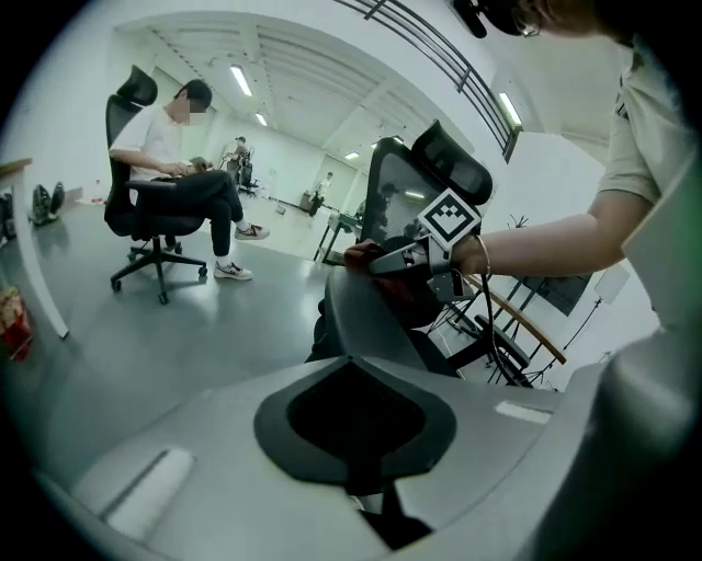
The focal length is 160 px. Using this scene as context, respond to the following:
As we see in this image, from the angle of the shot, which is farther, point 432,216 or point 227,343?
point 227,343

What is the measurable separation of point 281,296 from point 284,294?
0.127 feet

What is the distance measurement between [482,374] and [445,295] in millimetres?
1927

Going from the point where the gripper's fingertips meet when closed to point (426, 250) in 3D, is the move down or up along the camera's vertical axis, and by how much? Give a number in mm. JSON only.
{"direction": "up", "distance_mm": 93}

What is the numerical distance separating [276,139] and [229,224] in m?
5.84

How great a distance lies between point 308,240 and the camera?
3679 millimetres

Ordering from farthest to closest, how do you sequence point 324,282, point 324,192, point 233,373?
point 324,192
point 324,282
point 233,373

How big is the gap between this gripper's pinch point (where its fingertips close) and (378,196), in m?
0.41

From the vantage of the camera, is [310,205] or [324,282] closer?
[324,282]

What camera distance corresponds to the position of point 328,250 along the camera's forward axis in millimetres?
1945

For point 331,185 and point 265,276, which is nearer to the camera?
point 265,276

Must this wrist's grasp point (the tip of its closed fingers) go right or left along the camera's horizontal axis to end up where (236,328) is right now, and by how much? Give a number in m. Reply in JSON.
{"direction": "left", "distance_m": 0.620}

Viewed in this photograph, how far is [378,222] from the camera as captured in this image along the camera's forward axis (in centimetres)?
43.3

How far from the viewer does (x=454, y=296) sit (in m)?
0.23

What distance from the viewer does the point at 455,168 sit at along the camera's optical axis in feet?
1.44

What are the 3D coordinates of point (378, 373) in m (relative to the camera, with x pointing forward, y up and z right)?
(0.084, -0.053, 0.016)

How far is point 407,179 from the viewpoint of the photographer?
1.402 feet

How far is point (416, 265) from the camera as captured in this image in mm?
245

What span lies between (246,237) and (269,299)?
53.1cm

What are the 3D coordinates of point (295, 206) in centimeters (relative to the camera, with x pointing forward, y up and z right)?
(583.9, 269.5, -207.0)

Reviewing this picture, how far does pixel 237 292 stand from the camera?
0.99 meters

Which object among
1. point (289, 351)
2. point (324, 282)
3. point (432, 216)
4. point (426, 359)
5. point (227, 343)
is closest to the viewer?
point (432, 216)

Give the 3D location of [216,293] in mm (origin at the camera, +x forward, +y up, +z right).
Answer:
(887, -101, -851)

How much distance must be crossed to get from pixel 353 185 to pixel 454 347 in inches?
233.40

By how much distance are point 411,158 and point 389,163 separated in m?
0.08

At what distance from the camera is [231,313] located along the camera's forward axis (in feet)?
2.71

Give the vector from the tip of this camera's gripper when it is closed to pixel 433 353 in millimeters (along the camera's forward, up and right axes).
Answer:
(442, -233, 306)
